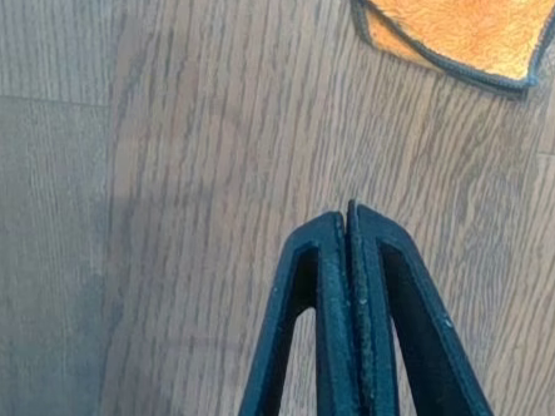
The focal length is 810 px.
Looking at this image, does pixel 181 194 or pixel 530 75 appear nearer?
pixel 530 75

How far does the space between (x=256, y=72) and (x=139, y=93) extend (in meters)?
0.068

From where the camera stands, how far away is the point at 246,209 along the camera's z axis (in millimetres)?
485

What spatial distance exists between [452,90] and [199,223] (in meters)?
0.166

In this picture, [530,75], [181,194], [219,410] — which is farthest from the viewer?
[219,410]

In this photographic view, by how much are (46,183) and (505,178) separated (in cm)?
27.0

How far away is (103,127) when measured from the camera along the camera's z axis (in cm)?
47.4

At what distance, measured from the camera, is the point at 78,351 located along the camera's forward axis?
1.692 ft

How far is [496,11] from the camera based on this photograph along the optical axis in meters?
0.428

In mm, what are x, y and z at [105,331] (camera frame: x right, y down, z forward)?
(-110, 79, 511)

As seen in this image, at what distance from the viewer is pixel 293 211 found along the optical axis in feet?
1.588

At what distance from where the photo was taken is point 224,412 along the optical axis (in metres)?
0.525

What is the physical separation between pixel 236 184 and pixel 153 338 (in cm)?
11.5

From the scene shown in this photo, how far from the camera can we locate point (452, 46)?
0.429m

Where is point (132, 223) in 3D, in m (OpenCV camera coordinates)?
(-0.088, 0.010, 0.490)

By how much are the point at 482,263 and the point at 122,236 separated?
21.9cm

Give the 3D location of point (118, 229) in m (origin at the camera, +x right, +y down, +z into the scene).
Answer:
(-0.097, 0.014, 0.491)

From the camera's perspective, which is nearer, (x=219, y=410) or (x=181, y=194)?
(x=181, y=194)

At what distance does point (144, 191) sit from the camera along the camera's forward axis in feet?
1.588

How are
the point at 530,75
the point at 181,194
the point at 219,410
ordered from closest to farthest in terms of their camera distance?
the point at 530,75
the point at 181,194
the point at 219,410

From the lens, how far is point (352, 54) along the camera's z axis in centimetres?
45.7

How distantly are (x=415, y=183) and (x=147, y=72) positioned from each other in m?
0.167
